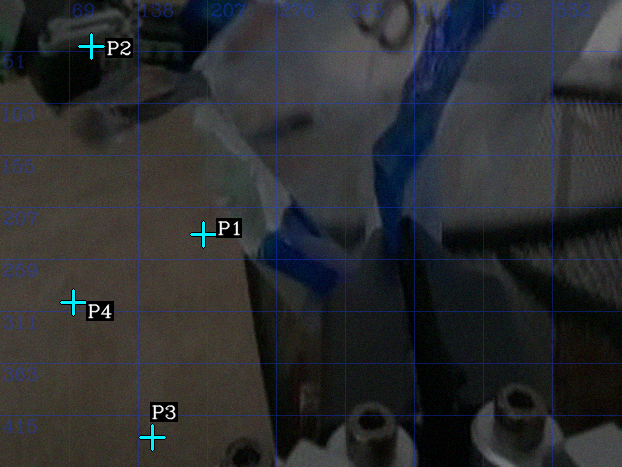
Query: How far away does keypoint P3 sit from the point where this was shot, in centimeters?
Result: The depth is 63.3 centimetres.
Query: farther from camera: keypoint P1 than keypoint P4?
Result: yes
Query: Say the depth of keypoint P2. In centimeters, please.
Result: Estimated at 38.7 centimetres.
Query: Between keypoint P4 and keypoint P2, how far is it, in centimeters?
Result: approx 60.3 centimetres
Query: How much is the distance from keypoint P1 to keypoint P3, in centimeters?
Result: It's about 48.3 centimetres.
